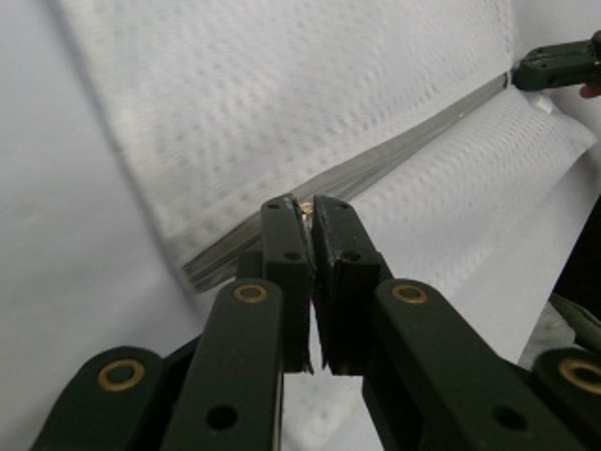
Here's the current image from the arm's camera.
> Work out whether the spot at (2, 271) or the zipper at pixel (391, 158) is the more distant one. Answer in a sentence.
The zipper at pixel (391, 158), it's more distant.
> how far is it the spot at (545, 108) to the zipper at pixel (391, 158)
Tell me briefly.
Best guess: 6.4 inches.
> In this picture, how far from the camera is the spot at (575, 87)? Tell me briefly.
Roughly 14.5 inches.
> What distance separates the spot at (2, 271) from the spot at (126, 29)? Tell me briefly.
~2.9 inches
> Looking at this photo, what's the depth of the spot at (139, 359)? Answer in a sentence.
The camera is 2.3 inches from the spot at (139, 359).
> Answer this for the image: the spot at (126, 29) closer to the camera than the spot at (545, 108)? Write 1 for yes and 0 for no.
1
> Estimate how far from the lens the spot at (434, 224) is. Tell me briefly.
7.7 inches.
